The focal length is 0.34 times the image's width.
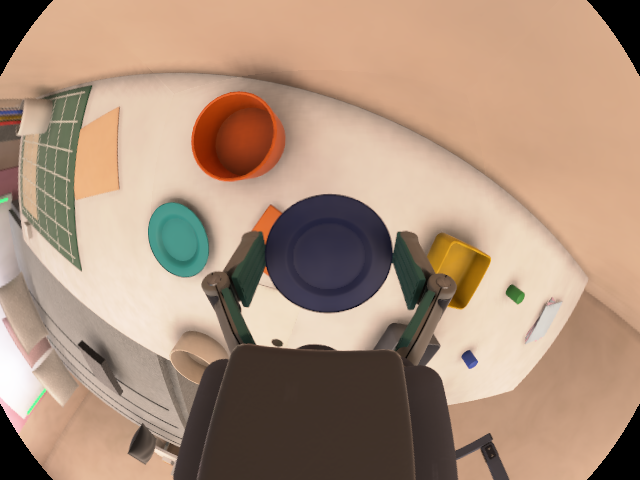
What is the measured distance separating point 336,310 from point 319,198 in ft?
0.270

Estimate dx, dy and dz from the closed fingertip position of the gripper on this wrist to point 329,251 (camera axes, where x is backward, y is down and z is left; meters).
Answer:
(-0.006, 0.001, 0.000)

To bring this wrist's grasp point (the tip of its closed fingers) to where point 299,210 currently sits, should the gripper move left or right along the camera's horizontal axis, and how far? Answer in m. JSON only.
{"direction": "left", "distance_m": 0.018}

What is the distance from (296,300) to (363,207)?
0.080 meters

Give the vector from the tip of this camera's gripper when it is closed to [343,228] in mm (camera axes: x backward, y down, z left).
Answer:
(-1, -14, -9)

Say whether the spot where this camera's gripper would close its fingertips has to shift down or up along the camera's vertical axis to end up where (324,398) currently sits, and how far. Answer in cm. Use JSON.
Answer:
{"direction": "down", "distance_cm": 1.7}

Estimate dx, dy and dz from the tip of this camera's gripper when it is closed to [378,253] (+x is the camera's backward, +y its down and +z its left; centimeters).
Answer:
(-0.3, 0.2, -3.3)

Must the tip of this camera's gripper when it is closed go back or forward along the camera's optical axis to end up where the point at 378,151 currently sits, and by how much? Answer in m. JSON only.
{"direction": "forward", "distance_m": 0.097}

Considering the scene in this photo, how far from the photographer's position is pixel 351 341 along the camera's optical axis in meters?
0.322

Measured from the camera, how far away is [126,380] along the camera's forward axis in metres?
0.615

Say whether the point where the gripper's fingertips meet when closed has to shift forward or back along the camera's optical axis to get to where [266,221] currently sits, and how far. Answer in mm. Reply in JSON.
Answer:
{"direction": "forward", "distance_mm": 117}

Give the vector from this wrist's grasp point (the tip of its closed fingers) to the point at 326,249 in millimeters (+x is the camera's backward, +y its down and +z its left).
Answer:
(-6, 0, 2)

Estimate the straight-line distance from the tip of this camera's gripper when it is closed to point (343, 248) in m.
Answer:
0.011

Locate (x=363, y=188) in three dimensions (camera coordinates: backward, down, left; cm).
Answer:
(-24.7, -6.1, -5.1)

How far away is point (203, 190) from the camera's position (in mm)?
244

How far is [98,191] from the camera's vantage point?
9.05 inches

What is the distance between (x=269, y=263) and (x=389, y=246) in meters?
0.081

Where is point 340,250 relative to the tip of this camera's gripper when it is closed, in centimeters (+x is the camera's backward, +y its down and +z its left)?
(-0.6, 0.0, -0.8)

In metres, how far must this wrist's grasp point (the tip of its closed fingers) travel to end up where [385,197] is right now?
0.148

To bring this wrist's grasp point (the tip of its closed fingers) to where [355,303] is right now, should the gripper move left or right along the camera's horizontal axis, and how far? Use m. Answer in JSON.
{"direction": "right", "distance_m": 0.020}
